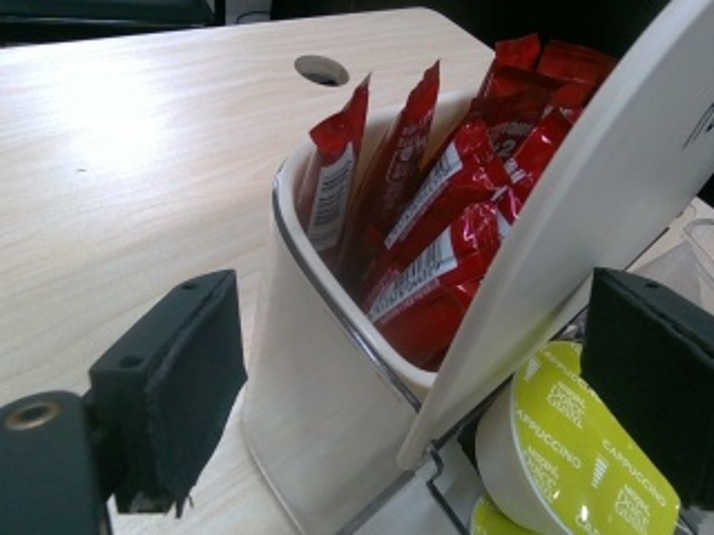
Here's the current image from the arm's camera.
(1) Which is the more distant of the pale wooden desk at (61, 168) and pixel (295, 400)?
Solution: The pale wooden desk at (61, 168)
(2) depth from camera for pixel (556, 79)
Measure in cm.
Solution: 16 cm
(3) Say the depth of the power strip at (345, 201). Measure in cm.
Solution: No power strip visible
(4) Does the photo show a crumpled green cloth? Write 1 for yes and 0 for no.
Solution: 0
